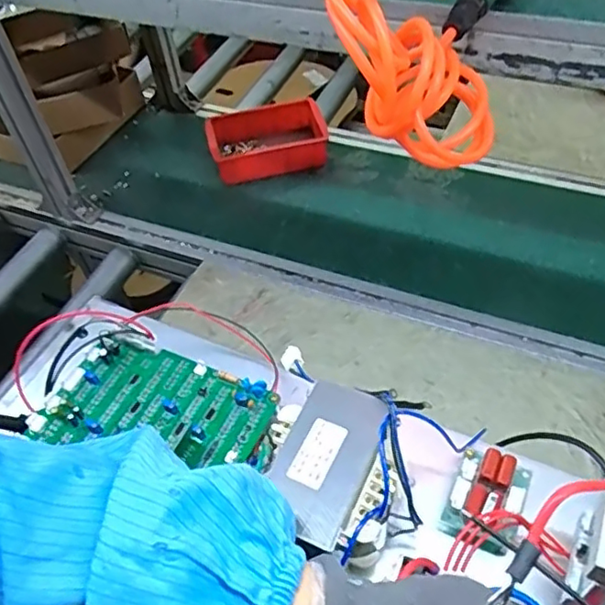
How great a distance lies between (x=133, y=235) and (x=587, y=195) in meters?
0.719

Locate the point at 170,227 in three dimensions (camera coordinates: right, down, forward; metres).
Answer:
(-0.209, -0.118, 0.956)

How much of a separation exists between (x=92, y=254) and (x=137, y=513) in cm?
80.6

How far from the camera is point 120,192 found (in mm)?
1002

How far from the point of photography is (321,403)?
1.213 ft

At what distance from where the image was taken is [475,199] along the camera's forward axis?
3.105 ft

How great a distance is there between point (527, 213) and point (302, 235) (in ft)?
1.137

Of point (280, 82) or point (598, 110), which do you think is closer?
point (598, 110)

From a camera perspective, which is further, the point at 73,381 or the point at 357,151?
the point at 357,151

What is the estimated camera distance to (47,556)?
0.775ft

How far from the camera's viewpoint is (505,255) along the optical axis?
0.876m

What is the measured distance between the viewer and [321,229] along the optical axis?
36.39 inches

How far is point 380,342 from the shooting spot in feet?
2.597

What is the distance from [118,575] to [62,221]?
2.775 feet

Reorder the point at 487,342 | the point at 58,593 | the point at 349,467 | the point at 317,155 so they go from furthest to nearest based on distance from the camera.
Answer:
1. the point at 317,155
2. the point at 487,342
3. the point at 349,467
4. the point at 58,593

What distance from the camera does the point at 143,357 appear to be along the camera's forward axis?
478 millimetres

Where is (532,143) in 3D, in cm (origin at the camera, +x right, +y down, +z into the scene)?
(38.8, -26.8, 101.7)

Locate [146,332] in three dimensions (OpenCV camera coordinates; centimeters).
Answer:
(-12.4, 2.4, 47.7)

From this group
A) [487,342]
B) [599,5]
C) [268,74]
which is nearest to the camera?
[599,5]

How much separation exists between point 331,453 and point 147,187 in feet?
2.502

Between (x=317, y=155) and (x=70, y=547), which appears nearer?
(x=70, y=547)

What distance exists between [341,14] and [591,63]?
0.239 metres

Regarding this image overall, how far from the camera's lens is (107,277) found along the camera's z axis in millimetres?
947
